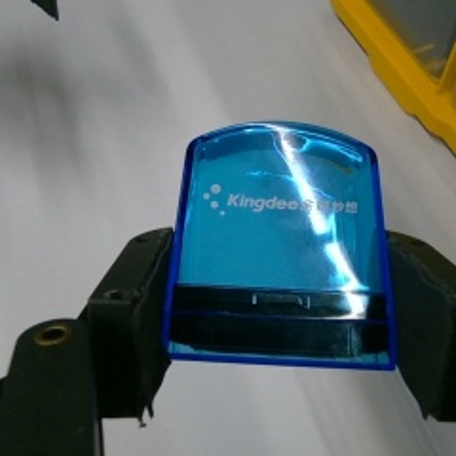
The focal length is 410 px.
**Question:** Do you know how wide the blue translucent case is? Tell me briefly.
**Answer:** About 1.7 inches.

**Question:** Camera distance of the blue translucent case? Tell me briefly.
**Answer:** Roughly 3.2 inches from the viewpoint.

